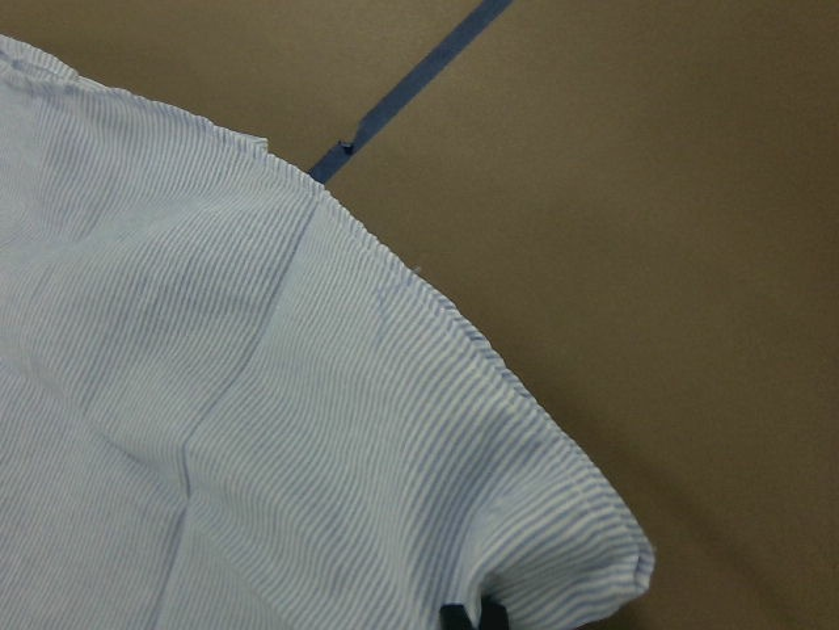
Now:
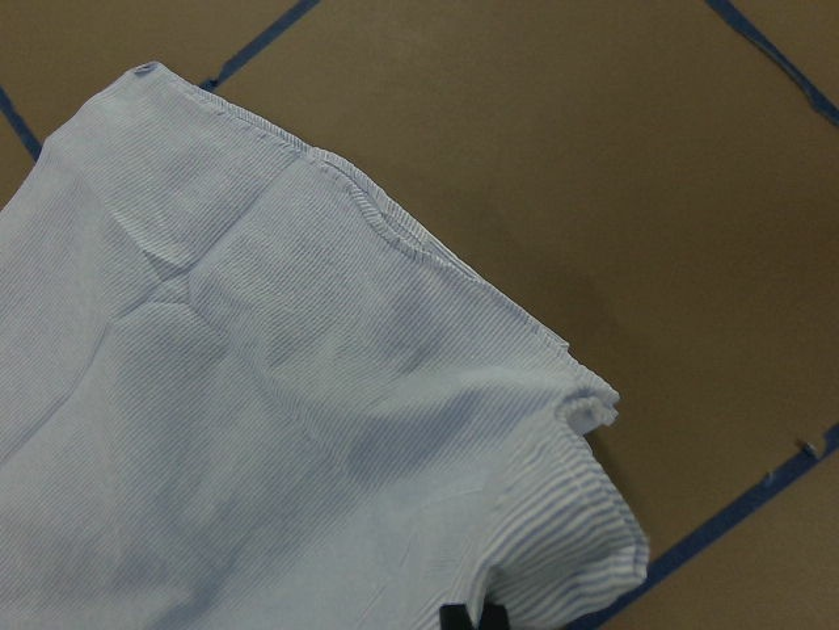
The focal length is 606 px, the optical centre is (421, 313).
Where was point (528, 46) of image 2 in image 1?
out of view
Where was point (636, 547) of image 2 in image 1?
moved
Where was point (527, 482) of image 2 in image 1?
moved
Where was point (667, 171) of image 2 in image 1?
out of view
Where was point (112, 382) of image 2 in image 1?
out of view
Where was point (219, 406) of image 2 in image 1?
out of view
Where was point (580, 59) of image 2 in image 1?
out of view
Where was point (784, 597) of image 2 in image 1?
out of view
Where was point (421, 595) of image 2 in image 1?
out of view
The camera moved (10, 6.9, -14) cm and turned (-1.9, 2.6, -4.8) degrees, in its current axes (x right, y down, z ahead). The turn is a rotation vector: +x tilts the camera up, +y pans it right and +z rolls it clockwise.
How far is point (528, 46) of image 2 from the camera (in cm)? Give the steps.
Match in image 1: out of view, so can't triangulate
Depth by eye ≈ 36.7 cm
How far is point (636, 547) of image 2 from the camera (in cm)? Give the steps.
Match in image 1: it moved, so can't triangulate
Depth by eye ≈ 18.7 cm
